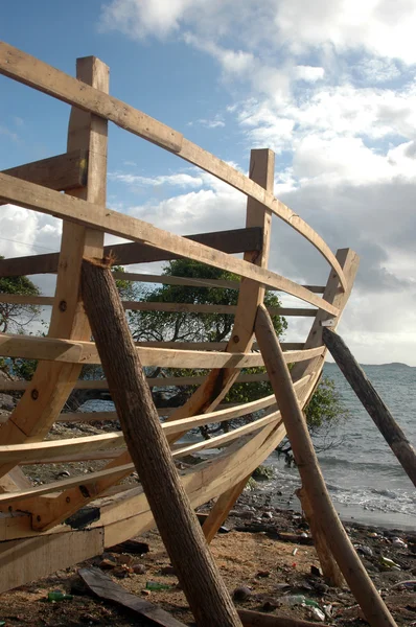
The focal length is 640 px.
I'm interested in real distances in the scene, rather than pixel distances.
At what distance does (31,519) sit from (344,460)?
17.4 metres

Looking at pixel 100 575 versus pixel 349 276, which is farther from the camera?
pixel 349 276

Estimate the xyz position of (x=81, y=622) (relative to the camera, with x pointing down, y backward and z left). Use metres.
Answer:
(2.00, -4.16, 0.82)

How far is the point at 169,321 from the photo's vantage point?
16484 mm

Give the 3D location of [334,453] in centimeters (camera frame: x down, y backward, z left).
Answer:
(464, -2130, -422)

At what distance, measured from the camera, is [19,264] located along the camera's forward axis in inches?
190

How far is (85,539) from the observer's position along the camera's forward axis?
352 cm

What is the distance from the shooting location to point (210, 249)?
11.5 ft

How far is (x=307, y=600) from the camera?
515 cm

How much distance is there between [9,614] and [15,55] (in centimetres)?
343

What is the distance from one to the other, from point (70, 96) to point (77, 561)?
7.93ft

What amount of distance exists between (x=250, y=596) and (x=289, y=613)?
0.40m

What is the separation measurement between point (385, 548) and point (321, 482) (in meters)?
4.89

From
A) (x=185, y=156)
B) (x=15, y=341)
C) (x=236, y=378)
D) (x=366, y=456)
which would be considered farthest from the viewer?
(x=366, y=456)

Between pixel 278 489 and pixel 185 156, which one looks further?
pixel 278 489

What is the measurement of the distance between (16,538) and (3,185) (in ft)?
6.21

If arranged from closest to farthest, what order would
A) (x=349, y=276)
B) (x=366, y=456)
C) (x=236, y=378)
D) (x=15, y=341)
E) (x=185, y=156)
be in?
(x=15, y=341) < (x=185, y=156) < (x=236, y=378) < (x=349, y=276) < (x=366, y=456)

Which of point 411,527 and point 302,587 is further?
point 411,527

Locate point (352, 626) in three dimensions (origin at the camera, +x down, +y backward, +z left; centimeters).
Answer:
(228, -468, -106)

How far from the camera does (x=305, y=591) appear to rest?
547 cm

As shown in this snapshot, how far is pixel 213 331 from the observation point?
15.8 m

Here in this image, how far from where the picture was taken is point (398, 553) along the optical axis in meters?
8.19

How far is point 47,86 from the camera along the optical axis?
265 centimetres
